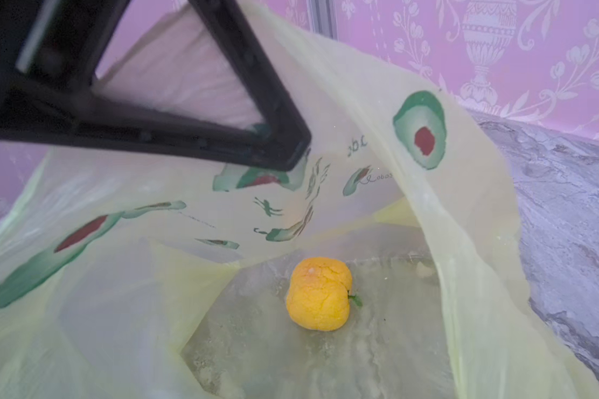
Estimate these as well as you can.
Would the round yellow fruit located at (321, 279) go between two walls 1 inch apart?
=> no
